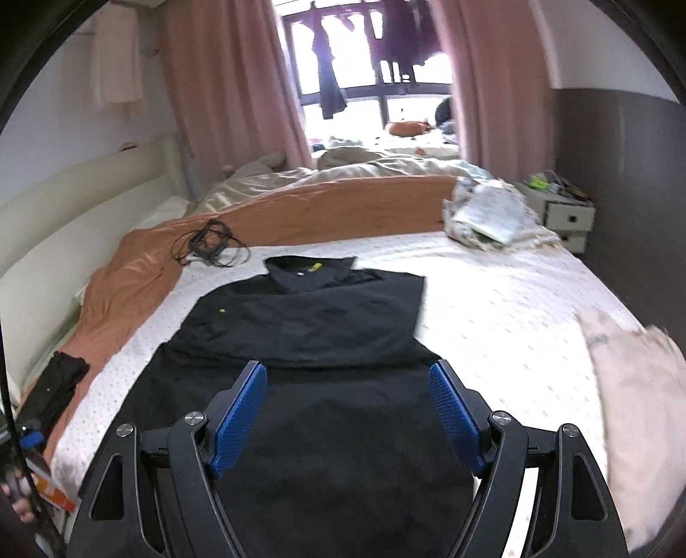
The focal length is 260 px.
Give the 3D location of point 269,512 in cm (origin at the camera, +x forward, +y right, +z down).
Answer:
(21.6, -8.8, 24.0)

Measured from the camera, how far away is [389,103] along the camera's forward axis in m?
1.84

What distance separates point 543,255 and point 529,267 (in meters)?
0.09

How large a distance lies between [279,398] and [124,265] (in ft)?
2.93

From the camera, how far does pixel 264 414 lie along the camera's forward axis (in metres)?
0.32

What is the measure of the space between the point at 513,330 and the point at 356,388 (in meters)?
0.28

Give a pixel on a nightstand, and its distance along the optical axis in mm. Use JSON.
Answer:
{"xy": [562, 210], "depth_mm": 993}

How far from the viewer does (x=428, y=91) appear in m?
1.64

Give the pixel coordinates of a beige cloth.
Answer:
(639, 404)

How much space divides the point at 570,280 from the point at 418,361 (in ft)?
1.51

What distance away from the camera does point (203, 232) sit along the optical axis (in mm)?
780

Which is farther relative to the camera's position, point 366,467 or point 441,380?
point 366,467

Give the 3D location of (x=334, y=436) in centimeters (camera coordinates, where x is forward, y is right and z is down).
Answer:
(28.4, -1.6, 16.4)

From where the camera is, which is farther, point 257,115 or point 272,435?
point 257,115

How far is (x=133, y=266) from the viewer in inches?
28.93

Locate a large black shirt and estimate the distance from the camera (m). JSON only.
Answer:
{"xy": [326, 326], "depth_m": 0.462}

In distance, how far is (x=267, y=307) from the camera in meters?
0.54

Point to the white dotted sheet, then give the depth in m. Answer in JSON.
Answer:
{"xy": [506, 301], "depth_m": 0.458}

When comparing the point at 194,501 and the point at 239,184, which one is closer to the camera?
the point at 194,501

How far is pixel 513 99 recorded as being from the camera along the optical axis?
3.172ft

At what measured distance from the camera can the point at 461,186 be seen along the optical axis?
76.4 cm
